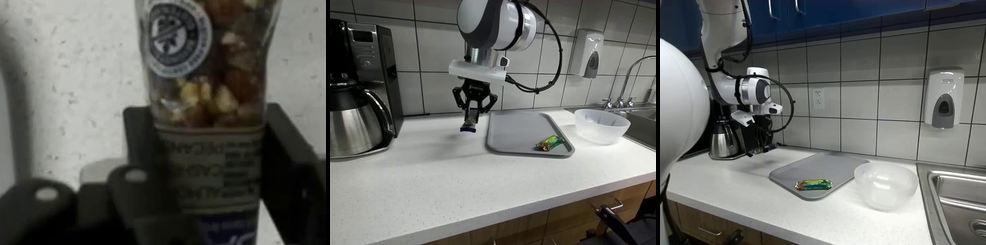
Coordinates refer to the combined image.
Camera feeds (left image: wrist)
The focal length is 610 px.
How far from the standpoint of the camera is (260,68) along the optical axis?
0.15m

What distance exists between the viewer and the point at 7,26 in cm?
24.5

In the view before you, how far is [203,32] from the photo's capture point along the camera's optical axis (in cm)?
13.9

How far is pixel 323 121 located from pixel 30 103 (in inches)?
5.46

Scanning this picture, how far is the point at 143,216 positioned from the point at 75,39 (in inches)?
6.16

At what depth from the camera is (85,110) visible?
0.887 ft

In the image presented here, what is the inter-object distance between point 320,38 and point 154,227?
7.85 inches

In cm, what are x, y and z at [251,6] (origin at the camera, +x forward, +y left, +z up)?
(14.0, -2.0, 2.6)

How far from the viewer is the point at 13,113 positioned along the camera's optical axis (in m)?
0.26

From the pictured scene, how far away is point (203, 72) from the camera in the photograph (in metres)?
0.14

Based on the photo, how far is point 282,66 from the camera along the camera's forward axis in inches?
11.13

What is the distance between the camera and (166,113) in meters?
0.15

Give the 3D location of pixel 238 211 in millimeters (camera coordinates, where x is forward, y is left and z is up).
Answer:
(157, -18, -22)

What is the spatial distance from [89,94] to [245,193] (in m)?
0.13

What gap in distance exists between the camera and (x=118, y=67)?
265mm

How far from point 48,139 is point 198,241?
0.18 meters

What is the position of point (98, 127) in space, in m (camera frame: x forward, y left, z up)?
(0.276, 0.029, -0.002)
